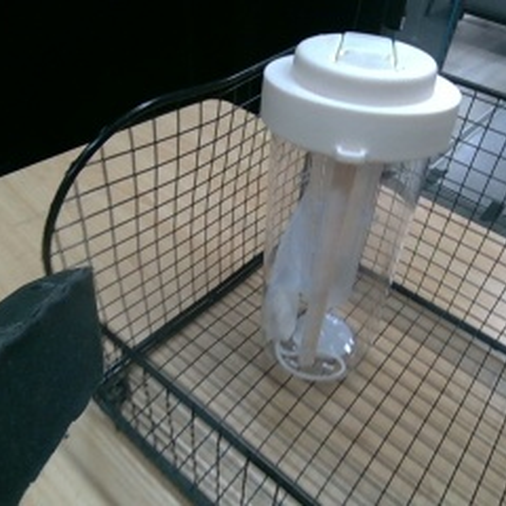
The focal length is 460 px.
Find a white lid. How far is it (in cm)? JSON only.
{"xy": [359, 100], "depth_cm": 16.8}
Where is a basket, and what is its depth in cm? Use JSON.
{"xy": [450, 424], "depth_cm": 27.1}
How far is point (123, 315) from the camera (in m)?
0.311
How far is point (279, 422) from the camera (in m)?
0.263
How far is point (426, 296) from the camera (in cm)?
35.1
